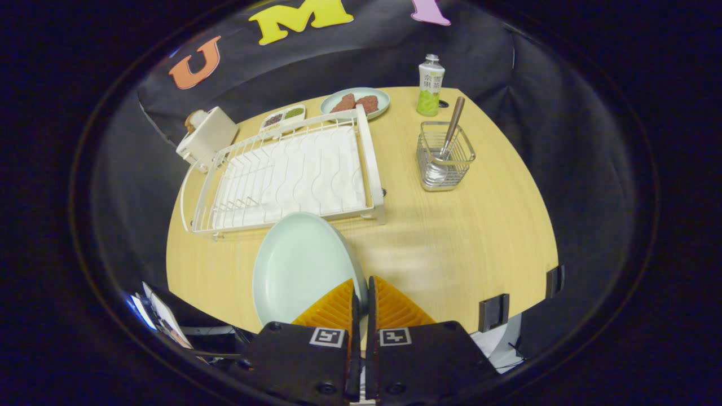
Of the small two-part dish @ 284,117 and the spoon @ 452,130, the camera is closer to the spoon.
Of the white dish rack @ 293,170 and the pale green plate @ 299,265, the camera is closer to the pale green plate.
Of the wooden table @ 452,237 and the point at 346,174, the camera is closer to the wooden table @ 452,237.
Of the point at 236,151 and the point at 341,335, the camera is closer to the point at 341,335.
